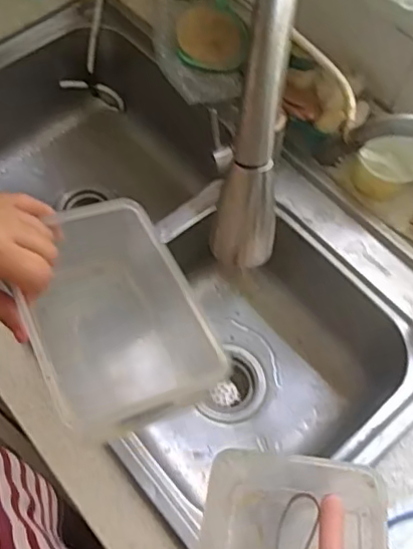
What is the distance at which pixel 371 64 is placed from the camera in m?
0.735

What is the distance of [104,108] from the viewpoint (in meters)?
1.037

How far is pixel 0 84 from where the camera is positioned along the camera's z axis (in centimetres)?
89.8

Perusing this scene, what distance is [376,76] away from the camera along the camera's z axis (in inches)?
29.20

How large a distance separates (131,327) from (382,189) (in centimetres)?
38.9

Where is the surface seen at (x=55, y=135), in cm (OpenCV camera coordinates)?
(-27.6, -25.4, 103.1)

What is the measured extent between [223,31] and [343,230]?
354mm

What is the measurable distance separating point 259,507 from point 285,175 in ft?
1.533

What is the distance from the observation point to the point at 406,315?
724mm

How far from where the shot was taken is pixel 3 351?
668 millimetres

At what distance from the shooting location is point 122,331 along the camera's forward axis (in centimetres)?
84.2

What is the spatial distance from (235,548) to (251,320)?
0.453 m

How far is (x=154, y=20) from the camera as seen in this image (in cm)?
90.3

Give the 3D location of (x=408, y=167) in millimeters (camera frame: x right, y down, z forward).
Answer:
(242, -132, 730)

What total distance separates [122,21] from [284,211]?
429 millimetres

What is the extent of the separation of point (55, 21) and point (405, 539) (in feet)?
2.792

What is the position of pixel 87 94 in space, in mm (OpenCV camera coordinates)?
(-212, -320, 1005)

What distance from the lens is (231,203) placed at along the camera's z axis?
47.3 cm
